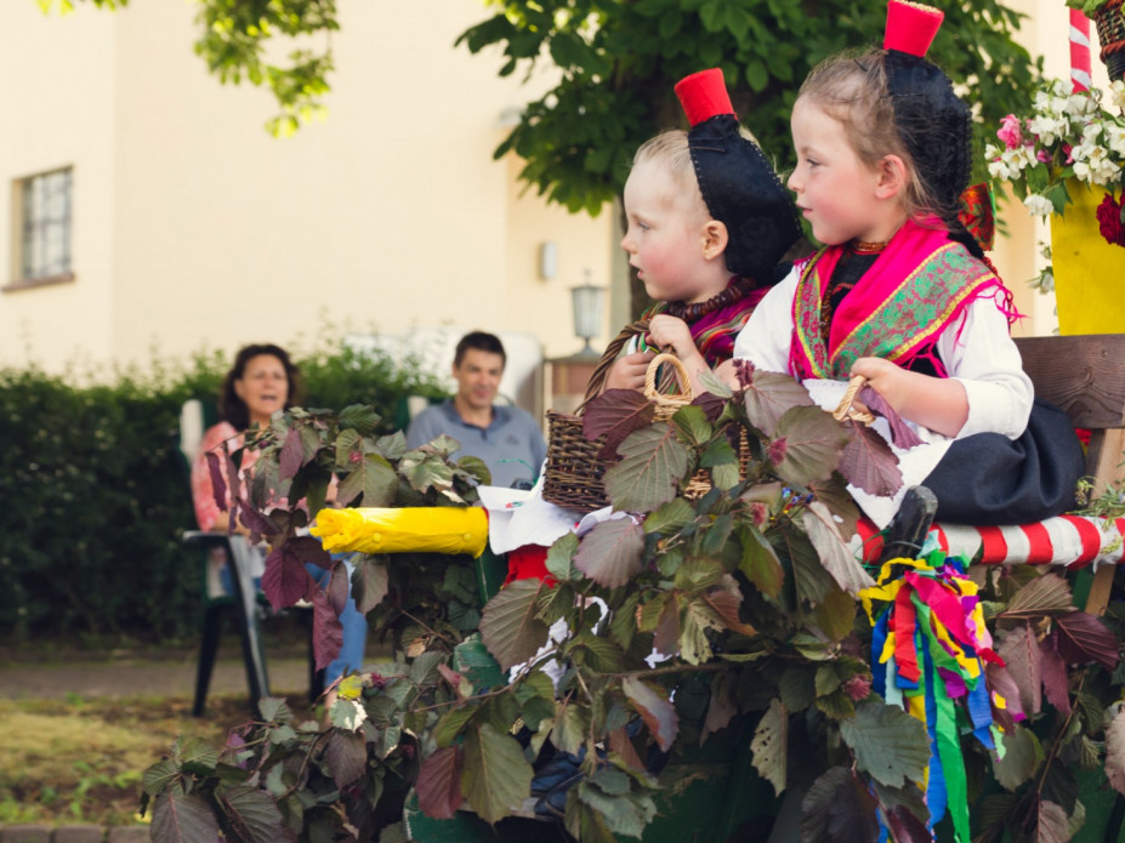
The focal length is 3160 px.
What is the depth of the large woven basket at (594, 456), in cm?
502.3
